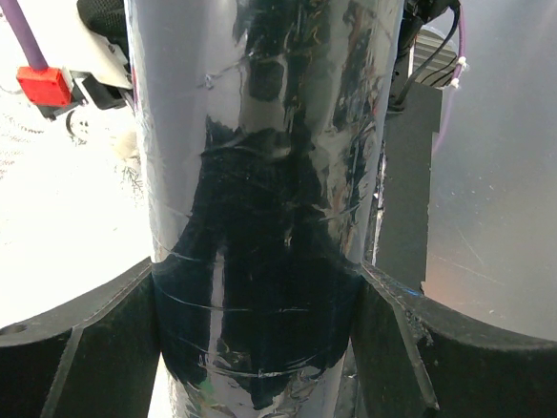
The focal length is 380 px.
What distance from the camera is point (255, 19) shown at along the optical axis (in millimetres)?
69

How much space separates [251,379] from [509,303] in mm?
375

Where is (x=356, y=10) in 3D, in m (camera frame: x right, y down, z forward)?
(0.015, -0.039, 0.074)

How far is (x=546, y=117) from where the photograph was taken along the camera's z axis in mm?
484

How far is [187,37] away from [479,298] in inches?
15.71

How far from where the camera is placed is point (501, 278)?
39.4 centimetres

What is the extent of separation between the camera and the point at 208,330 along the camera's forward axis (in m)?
0.098

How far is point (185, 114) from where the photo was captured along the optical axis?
0.259ft

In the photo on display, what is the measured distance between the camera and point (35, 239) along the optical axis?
0.326m

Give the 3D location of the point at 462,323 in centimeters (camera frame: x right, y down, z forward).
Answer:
(4.0, 2.5, 8.2)

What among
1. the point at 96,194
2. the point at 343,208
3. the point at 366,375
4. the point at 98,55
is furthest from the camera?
the point at 96,194

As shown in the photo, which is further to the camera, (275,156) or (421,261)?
(421,261)

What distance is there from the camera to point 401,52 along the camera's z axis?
466 mm

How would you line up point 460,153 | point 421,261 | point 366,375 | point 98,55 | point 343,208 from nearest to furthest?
point 343,208 < point 366,375 < point 98,55 < point 421,261 < point 460,153

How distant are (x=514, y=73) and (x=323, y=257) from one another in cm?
54.0

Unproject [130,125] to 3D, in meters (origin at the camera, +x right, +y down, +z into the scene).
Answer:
(-0.141, -0.080, 0.351)

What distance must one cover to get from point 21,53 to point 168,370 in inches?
6.33

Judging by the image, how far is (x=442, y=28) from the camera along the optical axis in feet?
1.686

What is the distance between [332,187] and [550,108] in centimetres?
53.9

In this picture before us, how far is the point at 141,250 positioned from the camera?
1.112ft

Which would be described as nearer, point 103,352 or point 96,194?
point 103,352

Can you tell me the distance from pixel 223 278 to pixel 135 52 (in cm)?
5.6

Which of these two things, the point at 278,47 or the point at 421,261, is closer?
the point at 278,47
